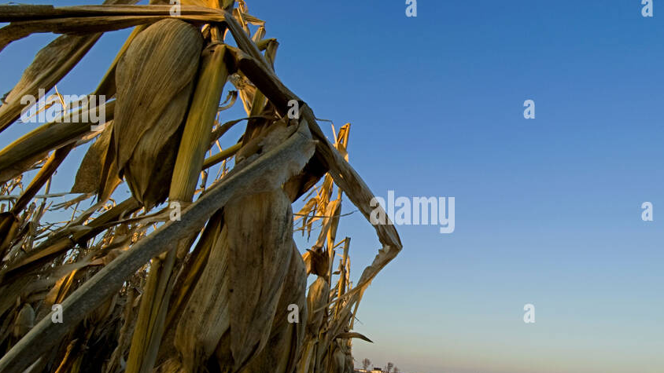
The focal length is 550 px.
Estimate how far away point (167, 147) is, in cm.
62.5
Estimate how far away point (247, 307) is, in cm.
62.4
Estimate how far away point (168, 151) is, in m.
0.627
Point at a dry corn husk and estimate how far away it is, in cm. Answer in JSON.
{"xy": [155, 104], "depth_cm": 61.9}
